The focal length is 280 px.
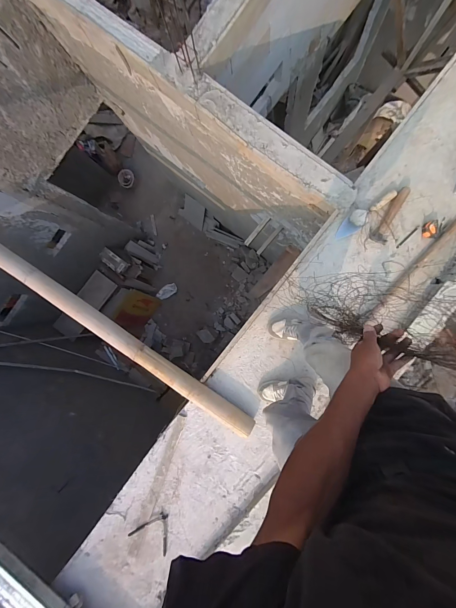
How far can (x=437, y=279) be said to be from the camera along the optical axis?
1231 millimetres

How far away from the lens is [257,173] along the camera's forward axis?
5.314 ft

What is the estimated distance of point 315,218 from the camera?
1.64 m

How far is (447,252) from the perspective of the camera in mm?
1231

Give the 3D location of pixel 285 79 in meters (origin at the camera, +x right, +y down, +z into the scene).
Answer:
(0.470, -1.828, 2.254)

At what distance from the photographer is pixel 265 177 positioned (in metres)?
1.58

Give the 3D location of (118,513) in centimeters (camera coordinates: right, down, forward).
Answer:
(-58.9, 113.4, 149.7)

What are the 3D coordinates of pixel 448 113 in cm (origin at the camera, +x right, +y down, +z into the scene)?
(96.1, -83.1, 120.8)

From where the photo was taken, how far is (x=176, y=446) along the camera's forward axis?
1431mm

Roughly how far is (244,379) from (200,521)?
784mm

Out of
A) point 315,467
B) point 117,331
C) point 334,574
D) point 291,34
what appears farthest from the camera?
point 291,34

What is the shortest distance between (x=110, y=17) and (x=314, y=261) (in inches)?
62.89

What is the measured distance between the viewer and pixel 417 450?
0.39m

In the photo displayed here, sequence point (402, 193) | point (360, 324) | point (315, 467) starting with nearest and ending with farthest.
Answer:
point (315, 467)
point (360, 324)
point (402, 193)

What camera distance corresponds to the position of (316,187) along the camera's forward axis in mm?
1247

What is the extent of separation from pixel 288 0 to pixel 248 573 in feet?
8.07

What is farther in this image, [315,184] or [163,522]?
[163,522]

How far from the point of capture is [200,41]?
1285 millimetres

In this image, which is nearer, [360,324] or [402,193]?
[360,324]

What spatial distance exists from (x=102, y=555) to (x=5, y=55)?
10.576 ft

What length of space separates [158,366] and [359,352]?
1031 mm

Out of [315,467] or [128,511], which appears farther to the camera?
[128,511]

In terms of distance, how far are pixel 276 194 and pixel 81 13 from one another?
4.323ft
